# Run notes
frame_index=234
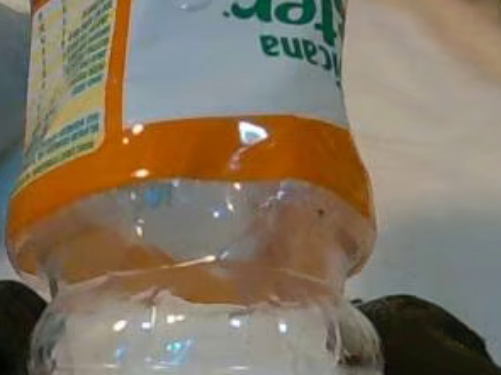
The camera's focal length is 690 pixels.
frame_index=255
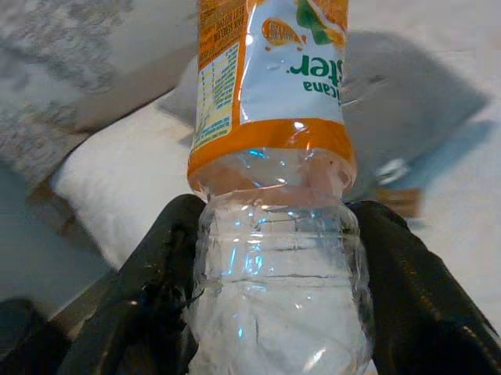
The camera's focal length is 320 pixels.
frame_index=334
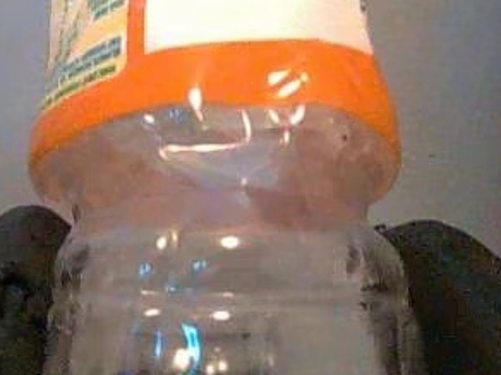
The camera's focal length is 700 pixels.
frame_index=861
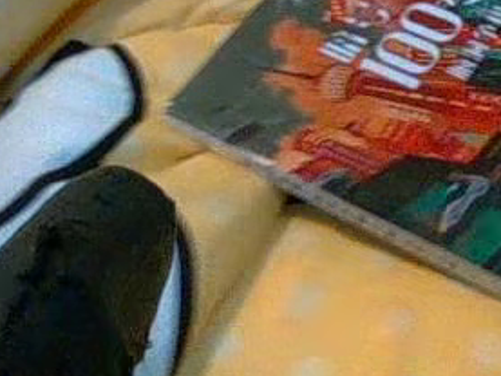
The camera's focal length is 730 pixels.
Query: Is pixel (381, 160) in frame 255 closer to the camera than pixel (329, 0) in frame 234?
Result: no
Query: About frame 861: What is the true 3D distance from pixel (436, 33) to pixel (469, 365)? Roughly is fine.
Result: 13 centimeters
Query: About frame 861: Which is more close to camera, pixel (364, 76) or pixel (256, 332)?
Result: pixel (256, 332)
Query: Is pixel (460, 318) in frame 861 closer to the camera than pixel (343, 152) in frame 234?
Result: no
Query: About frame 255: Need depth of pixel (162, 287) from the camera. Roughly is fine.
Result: 6 centimeters
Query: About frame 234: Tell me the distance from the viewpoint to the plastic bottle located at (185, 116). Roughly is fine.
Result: 8 centimeters
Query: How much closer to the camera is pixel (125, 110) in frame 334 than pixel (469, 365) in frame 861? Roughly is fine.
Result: 13 centimeters
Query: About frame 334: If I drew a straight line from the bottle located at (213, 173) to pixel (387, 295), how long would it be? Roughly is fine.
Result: 2 centimeters
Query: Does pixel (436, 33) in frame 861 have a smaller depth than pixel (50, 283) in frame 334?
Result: no
